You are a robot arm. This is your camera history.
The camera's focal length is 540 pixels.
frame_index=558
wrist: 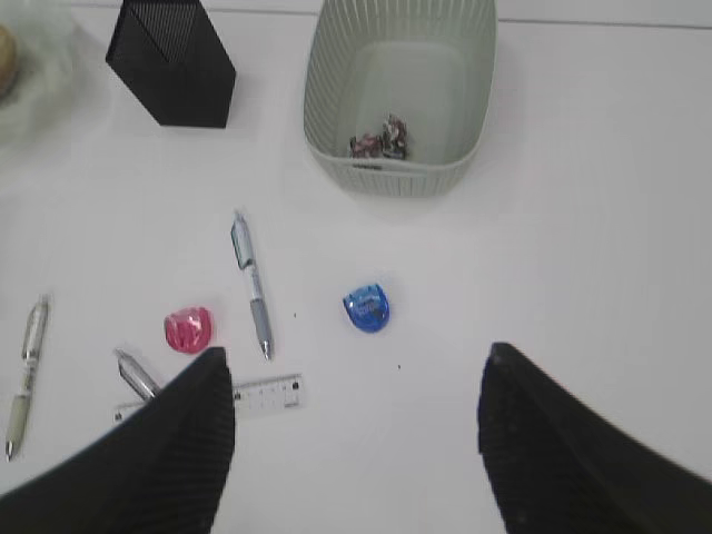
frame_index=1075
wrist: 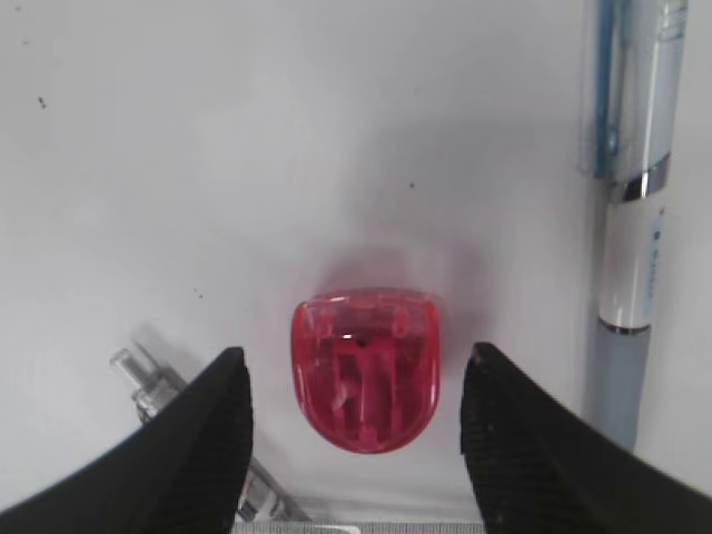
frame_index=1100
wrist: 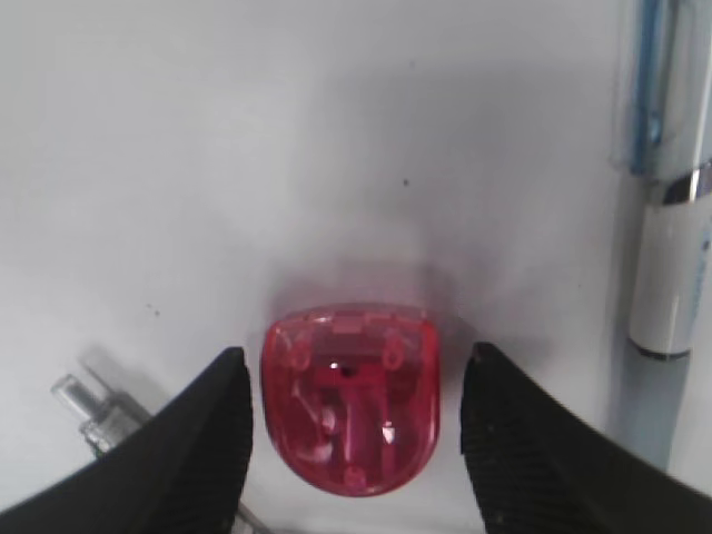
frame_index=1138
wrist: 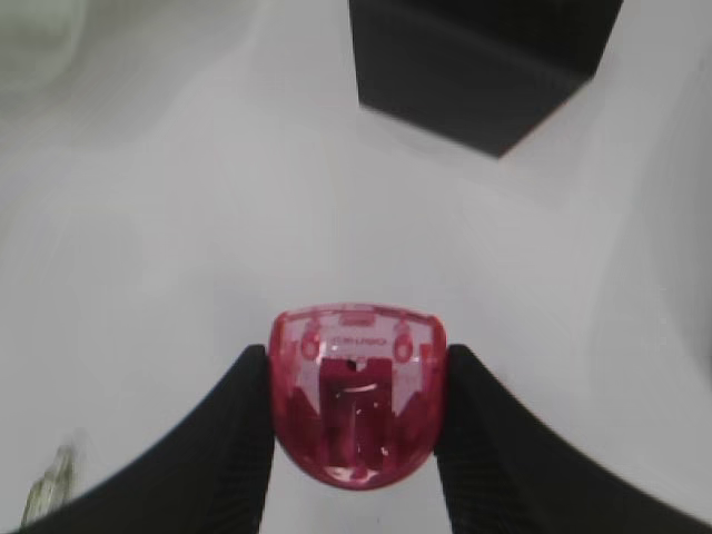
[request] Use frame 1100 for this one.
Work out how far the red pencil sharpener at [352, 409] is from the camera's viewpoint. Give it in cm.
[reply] 11.1cm
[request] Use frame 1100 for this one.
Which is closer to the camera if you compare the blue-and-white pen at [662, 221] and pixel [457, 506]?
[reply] the blue-and-white pen at [662, 221]
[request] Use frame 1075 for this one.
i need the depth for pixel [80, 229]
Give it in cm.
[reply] 14.4cm
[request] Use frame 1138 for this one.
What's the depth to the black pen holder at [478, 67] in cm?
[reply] 17.7cm
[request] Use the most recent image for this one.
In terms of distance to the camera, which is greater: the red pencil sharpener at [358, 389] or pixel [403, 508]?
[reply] pixel [403, 508]
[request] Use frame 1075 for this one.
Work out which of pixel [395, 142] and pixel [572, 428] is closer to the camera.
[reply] pixel [572, 428]
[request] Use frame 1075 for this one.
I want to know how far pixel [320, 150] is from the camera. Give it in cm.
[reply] 13.1cm
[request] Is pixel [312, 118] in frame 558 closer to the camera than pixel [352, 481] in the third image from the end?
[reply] no
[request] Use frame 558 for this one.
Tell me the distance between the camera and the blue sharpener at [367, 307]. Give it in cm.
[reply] 47.2cm
